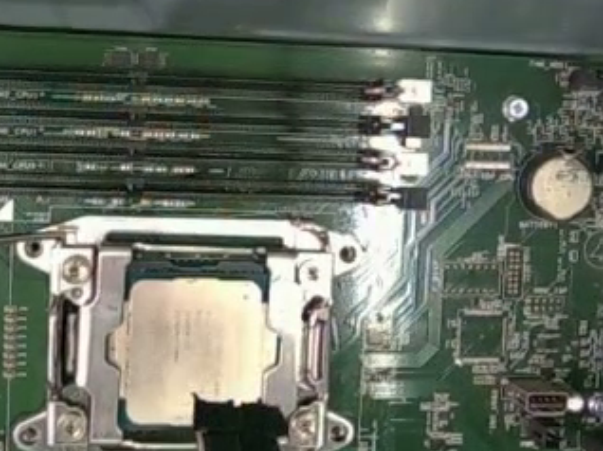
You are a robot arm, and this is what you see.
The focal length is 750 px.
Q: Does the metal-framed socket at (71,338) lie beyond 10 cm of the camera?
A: yes
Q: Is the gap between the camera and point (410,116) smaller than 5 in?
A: no
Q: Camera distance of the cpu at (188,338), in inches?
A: Close to 8.8 in.
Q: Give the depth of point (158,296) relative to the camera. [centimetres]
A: Roughly 21.9 cm from the viewpoint.
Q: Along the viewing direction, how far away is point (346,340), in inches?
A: The camera is 9.6 in from point (346,340).
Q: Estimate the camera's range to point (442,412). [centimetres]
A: 25.6 cm or so.
